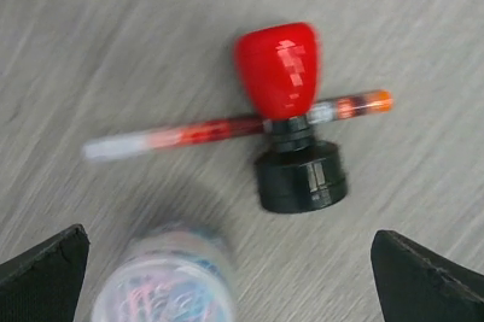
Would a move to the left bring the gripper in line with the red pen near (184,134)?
Yep.
